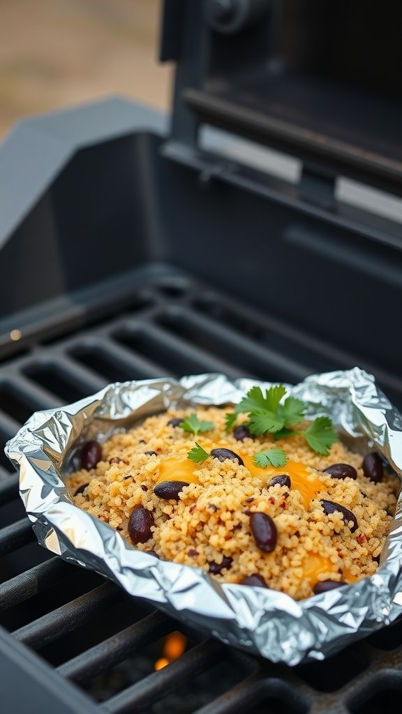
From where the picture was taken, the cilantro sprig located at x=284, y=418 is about 633 mm away.
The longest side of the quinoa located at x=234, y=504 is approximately 127 mm.
